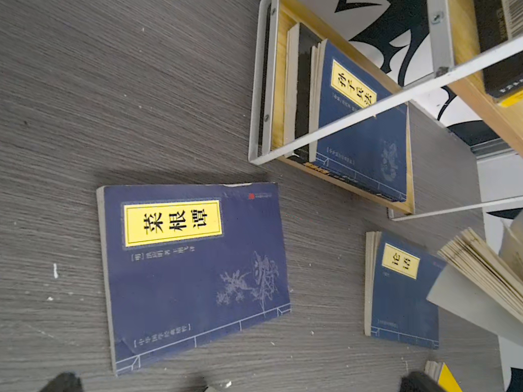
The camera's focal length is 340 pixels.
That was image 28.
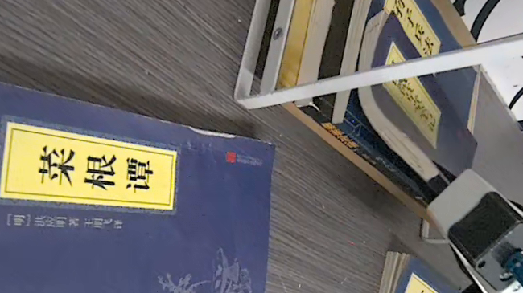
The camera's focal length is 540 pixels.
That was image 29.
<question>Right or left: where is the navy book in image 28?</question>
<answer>Right</answer>
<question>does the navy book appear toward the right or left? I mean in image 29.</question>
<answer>Left</answer>
